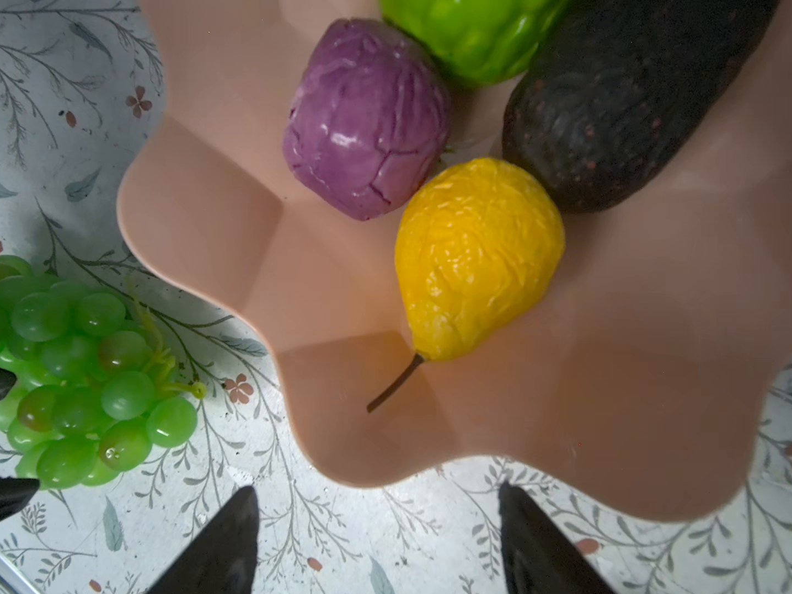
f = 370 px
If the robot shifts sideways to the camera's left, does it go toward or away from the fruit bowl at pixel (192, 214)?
toward

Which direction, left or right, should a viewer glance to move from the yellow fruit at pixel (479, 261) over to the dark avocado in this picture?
right

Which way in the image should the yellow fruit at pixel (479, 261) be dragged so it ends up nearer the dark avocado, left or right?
right

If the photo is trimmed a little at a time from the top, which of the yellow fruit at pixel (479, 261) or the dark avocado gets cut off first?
the dark avocado

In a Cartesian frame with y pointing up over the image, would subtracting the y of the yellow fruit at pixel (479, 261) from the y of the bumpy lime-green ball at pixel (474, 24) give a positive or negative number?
positive

